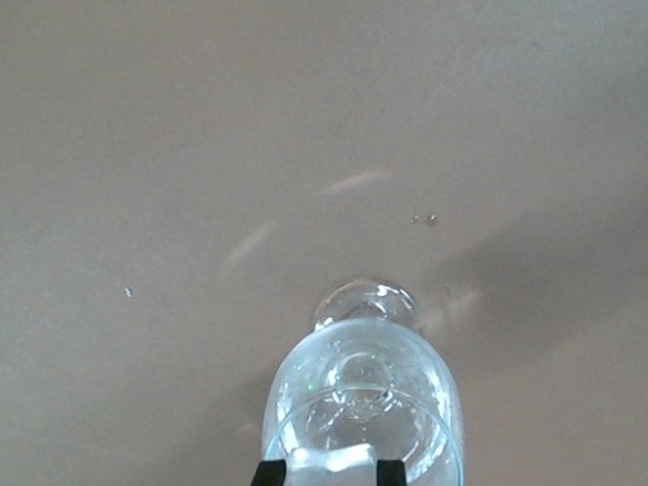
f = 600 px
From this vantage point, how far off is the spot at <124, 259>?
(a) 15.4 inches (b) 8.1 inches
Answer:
a
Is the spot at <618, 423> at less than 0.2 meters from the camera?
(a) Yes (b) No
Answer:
b
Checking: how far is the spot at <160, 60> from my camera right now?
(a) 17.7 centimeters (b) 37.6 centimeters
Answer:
b
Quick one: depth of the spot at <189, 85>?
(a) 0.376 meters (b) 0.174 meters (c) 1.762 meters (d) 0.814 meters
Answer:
a
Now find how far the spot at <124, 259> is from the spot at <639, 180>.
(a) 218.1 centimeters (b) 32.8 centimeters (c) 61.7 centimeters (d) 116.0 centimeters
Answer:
b
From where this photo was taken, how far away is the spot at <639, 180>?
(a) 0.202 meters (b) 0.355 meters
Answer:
b
